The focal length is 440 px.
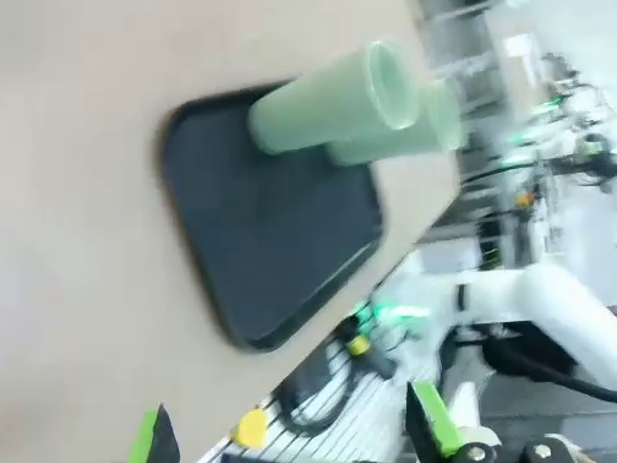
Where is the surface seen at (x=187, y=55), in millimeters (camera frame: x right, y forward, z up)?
(-114, 389, 167)

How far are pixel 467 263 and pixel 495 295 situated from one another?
4.491ft

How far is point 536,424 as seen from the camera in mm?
3134

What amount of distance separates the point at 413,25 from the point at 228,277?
0.65m

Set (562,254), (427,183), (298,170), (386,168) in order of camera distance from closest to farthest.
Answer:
1. (298,170)
2. (386,168)
3. (427,183)
4. (562,254)

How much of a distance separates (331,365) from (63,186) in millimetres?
589

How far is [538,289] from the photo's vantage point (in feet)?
2.44

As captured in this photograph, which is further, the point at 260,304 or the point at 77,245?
the point at 260,304

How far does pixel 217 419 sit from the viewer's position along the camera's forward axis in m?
0.40

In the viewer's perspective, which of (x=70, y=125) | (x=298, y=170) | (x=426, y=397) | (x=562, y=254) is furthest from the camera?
(x=562, y=254)

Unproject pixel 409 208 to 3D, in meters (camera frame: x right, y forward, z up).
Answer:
(0.169, 0.731, 0.038)

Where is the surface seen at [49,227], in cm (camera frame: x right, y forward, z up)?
(-19.0, 28.8, 0.3)

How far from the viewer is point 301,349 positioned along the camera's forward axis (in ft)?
1.63

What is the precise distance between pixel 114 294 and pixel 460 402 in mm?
1088

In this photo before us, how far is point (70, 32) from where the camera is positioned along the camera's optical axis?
29.6cm

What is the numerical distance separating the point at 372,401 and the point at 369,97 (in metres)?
0.71

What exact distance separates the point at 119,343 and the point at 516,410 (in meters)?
3.86

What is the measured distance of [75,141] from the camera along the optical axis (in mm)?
305

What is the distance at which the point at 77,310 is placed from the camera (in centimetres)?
30.2

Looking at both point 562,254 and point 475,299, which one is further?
point 562,254

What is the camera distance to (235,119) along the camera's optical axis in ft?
1.42

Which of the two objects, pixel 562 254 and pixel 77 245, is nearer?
pixel 77 245

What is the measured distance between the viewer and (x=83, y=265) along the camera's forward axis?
0.31 meters
